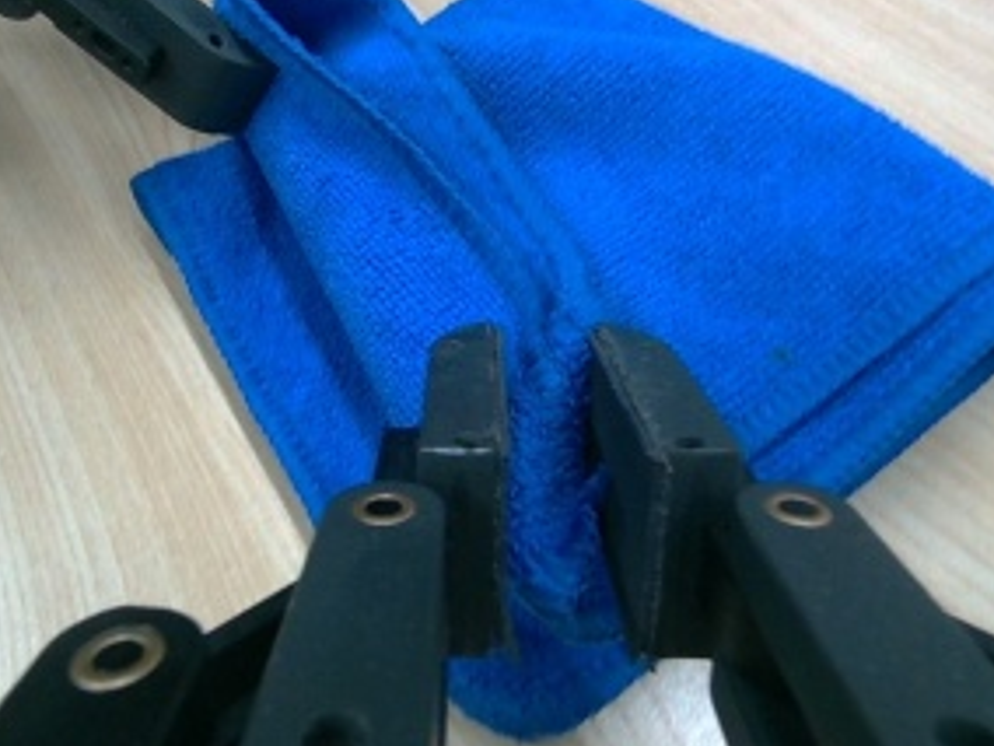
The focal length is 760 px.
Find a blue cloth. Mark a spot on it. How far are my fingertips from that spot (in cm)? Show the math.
Where the fingertips would meet: at (538, 383), depth ≈ 11.2 cm
Blue cloth: at (488, 194), depth ≈ 12.8 cm
Forward = object depth - fingertip depth = 12.8 - 11.2 = 1.6 cm
Right of the fingertips ≈ -0.7 cm
Down from the fingertips ≈ -3.1 cm
Total distance = √(forward² + right² + down²) = √(1.6² + (-0.7)² + (-3.1)²) = 3.6 cm
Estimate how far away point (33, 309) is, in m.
0.177
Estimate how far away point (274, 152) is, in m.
0.141
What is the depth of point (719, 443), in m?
0.073
